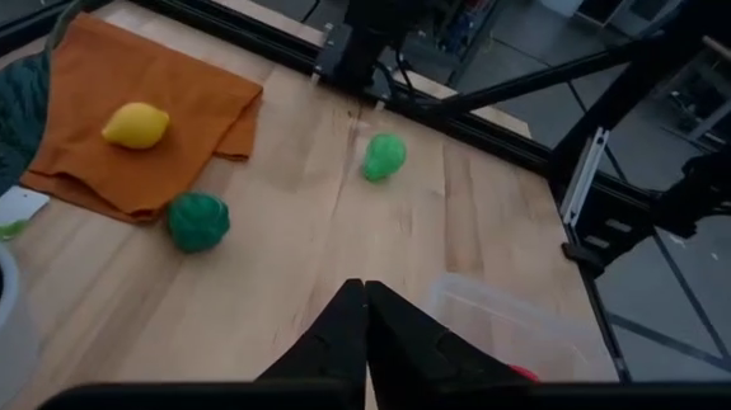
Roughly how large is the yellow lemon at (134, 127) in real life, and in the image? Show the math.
Physical size ≈ 4.5 cm
Edge pixels: (125, 146), (146, 104)
Size in pixels = sqrt((146 - 125)^2 + (146 - 104)^2) = 47 px
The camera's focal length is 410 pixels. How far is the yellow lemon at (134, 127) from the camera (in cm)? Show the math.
Depth = focal length * physical size / size in pixels = 410 * 4.5 / 47 = 39.3 cm
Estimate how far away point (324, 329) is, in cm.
7.6
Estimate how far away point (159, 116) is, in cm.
40.0
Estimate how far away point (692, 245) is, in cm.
266.3
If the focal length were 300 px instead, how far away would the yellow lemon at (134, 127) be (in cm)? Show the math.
Depth = focal length * physical size / size in pixels = 300 * 4.5 / 47 = 28.7 cm
